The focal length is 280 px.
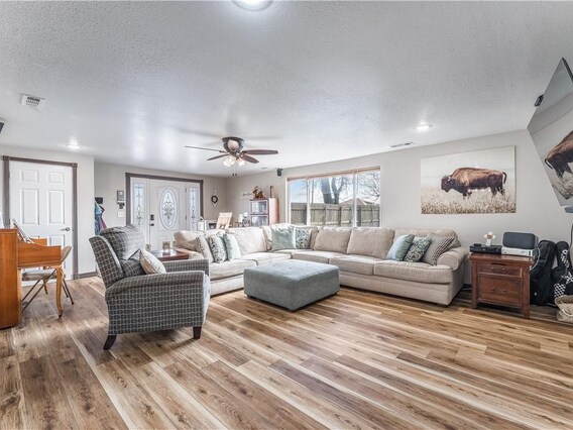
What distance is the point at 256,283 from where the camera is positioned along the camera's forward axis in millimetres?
3579

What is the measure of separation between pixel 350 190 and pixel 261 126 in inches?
106

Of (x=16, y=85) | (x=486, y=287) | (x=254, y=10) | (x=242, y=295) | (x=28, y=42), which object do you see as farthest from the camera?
(x=242, y=295)

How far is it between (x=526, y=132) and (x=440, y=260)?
200 centimetres

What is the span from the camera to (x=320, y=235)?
5.25 meters

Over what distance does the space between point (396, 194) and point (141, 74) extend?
13.2ft

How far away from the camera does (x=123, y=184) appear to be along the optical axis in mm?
6328

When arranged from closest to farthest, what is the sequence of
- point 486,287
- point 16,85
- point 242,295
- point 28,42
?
point 28,42
point 16,85
point 486,287
point 242,295

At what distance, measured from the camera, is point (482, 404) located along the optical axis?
158 centimetres

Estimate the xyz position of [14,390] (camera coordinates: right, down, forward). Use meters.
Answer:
(-1.76, 1.14, 1.88)

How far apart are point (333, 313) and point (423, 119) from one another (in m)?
2.45

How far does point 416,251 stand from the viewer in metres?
3.74

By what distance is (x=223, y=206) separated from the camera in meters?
8.20

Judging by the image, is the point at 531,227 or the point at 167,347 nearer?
the point at 167,347

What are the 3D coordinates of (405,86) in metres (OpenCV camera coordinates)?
(1.01, -1.09, 2.30)

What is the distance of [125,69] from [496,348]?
12.0ft

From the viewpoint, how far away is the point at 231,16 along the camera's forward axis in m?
1.51

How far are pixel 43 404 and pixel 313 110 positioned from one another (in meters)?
3.05

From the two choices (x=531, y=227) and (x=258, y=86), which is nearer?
(x=258, y=86)

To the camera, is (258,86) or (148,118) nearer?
(258,86)

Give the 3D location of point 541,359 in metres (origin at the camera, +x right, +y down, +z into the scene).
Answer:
(1.96, 1.11, 2.02)

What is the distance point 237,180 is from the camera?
7.92 meters

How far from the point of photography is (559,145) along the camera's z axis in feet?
5.96
